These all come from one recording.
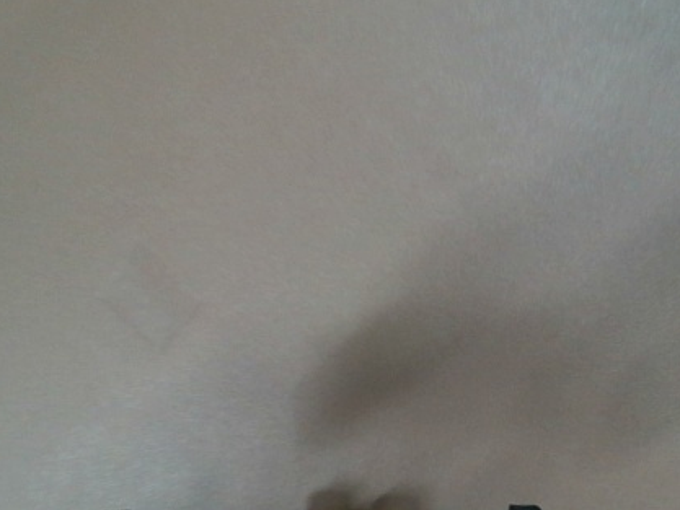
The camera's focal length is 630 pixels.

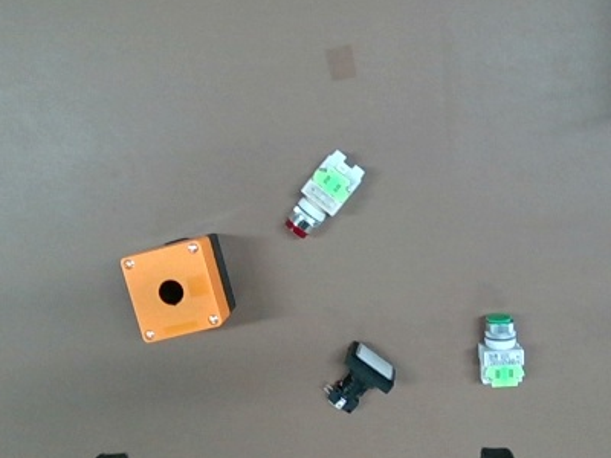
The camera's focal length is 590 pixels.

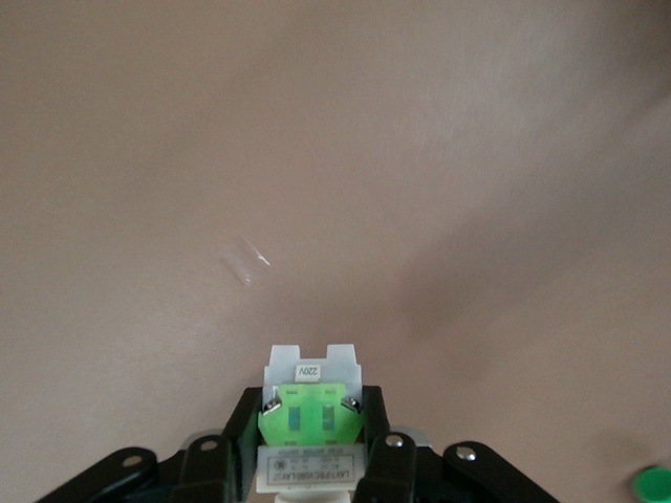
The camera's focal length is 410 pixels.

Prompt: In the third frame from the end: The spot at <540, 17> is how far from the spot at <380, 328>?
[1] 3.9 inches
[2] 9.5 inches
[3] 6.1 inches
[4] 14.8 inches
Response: 1

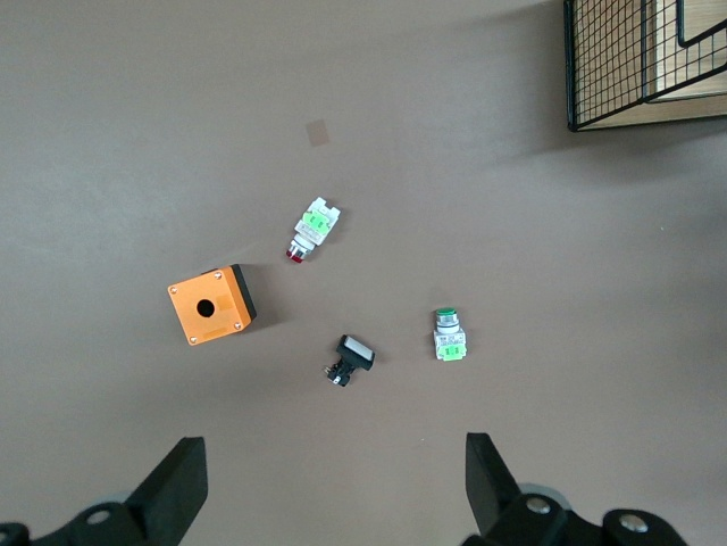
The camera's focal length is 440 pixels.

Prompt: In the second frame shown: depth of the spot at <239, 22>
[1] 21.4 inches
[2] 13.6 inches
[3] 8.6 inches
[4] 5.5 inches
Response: 1

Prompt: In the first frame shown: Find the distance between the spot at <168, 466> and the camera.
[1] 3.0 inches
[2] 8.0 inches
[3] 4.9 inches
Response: 2

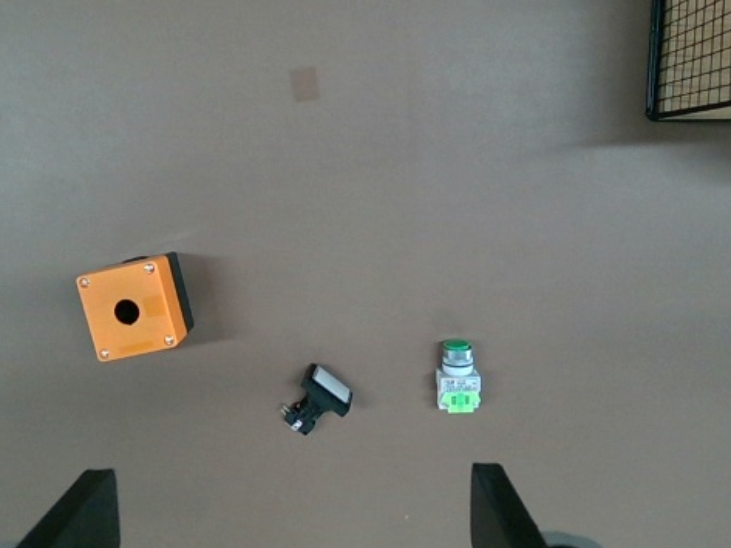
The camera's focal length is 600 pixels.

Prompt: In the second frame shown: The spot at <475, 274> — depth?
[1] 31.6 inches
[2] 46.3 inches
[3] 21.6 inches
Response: 3

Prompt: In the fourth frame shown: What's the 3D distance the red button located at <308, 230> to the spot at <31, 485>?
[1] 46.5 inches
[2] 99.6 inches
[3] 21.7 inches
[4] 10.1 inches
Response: 3

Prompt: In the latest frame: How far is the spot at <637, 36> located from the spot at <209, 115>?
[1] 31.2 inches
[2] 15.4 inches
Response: 2

